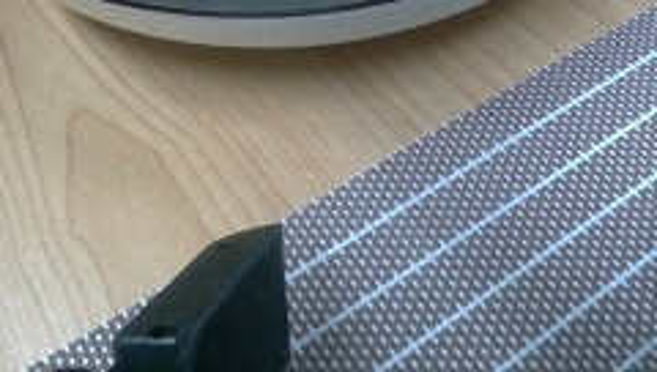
Input: So how far away from us is the striped placemat at column 505, row 310 in this picture?
Output: ~10.6cm.
Input: What depth would a depth sensor at the camera report for pixel column 349, row 47?
Output: ~15.1cm.
Input: How far does pixel column 201, row 105 lie from the point of view of this shot?
Output: ~14.6cm.
Input: What is the distance between the camera and pixel column 502, row 335?
Output: ~10.4cm.
